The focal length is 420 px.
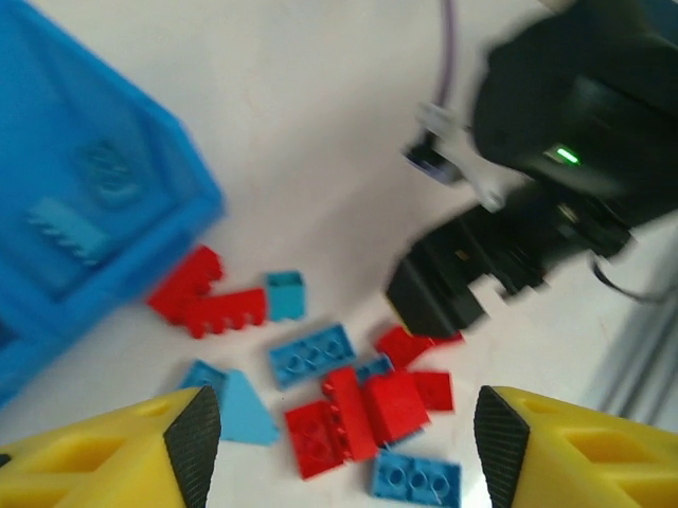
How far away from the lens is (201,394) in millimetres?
85

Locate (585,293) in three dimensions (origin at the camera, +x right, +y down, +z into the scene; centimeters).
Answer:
(24.6, 4.0, 41.4)

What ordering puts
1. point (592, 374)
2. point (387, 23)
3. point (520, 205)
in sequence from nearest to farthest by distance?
1. point (520, 205)
2. point (592, 374)
3. point (387, 23)

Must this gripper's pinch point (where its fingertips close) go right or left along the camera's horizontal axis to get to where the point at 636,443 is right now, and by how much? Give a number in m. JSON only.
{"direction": "right", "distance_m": 0.045}

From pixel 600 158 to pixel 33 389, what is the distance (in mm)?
382

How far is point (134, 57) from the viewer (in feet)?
1.528

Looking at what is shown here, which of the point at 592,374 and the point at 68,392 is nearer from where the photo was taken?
the point at 68,392

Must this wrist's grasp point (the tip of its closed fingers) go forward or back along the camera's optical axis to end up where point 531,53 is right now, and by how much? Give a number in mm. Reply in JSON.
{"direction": "forward", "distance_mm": 61}

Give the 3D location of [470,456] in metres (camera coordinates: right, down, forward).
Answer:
(0.105, 0.162, 0.329)

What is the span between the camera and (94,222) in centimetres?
36.5

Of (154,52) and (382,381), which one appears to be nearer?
(382,381)

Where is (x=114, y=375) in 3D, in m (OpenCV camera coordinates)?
(-0.172, 0.093, 0.316)

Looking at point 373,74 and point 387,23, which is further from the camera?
point 387,23

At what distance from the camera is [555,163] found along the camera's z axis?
15.5 centimetres

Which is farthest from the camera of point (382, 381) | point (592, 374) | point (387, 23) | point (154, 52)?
point (387, 23)

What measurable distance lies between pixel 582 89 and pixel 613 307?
1.162 ft

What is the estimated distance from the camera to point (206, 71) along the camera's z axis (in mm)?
472

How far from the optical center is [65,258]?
34.7 centimetres

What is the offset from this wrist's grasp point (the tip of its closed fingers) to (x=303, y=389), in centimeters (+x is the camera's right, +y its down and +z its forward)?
(-3.0, 7.4, 23.8)

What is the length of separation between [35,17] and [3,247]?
184 mm

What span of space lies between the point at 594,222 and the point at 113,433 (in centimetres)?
22.6

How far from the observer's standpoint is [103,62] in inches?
12.20

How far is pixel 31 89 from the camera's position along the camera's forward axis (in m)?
0.385

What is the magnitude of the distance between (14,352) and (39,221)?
11.5 cm

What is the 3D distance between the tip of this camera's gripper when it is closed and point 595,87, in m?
0.130

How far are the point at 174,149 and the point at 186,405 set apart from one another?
270mm

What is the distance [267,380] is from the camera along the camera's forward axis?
33.2cm
